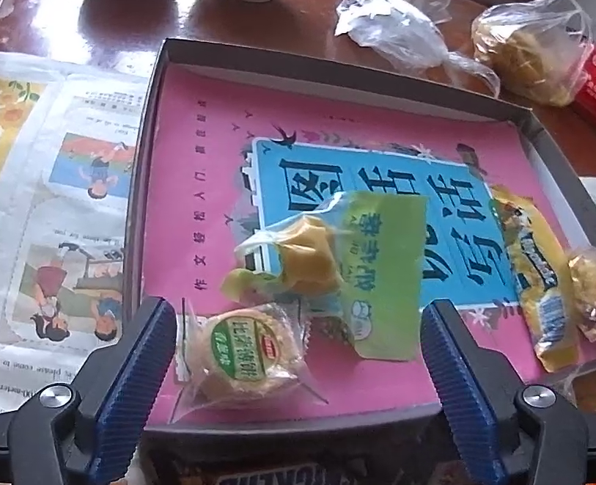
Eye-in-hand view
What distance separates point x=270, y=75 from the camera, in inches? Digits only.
11.3
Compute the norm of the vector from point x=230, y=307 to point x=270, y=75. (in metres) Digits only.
0.167
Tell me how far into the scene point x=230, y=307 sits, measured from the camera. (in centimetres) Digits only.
19.4
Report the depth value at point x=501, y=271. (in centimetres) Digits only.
25.8
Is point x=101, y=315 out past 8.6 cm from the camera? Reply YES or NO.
YES
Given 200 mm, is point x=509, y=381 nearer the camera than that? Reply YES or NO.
YES
